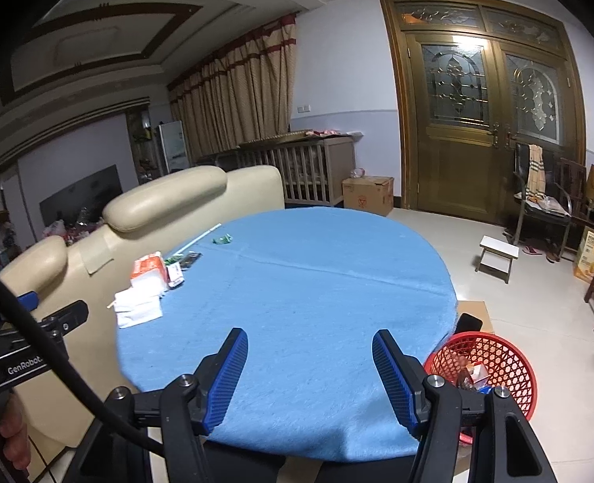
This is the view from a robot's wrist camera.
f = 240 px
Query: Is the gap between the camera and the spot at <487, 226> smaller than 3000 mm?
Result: yes
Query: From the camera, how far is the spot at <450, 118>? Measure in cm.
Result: 193.0
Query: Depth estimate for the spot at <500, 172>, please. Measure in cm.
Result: 179.6
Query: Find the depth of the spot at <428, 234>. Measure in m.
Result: 1.986
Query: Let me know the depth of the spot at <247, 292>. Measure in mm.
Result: 525
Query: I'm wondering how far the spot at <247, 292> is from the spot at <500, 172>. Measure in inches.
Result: 105.9
